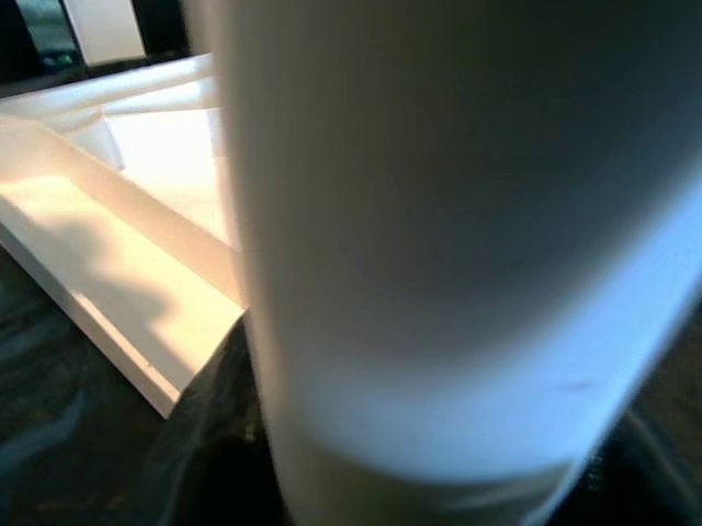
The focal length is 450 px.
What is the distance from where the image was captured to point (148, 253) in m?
0.19

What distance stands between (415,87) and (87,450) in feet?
0.45

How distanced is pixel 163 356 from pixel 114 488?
0.131ft

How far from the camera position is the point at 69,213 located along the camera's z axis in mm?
207

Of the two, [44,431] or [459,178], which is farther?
[44,431]

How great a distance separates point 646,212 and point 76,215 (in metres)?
0.23

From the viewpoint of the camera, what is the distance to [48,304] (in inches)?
6.75

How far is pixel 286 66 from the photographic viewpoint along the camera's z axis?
0.05 meters

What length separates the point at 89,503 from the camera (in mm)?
116

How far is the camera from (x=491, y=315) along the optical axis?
51 millimetres

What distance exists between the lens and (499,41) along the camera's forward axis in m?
0.04

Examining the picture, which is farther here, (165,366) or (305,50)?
(165,366)

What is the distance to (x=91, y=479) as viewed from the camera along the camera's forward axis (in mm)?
120

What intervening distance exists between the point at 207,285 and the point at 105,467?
70 mm

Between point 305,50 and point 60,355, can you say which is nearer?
point 305,50

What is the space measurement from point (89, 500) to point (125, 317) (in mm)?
60

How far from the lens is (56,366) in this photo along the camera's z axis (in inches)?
5.75

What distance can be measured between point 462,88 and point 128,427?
0.449 feet

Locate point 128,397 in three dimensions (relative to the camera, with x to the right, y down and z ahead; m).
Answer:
(-0.071, 0.045, 0.140)

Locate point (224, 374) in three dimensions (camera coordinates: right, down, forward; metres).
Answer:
(-0.018, 0.017, 0.062)

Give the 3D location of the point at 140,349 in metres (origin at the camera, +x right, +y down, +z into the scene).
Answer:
(-0.070, 0.031, 0.146)
